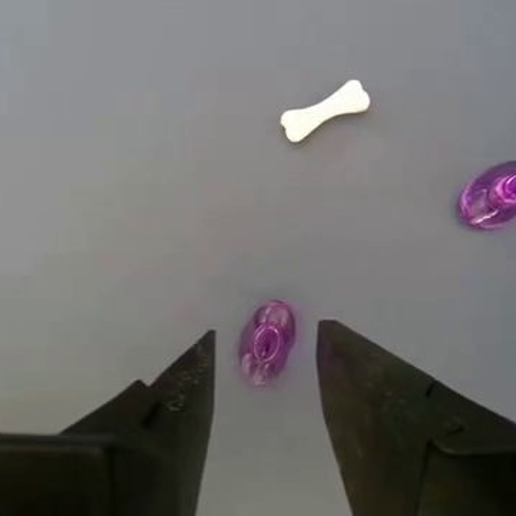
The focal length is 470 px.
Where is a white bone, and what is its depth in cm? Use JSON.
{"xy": [349, 101], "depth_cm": 13.0}
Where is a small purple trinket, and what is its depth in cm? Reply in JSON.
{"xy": [499, 194], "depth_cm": 12.2}
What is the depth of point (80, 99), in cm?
14.6
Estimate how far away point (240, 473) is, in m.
0.130
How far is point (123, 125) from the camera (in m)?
0.143
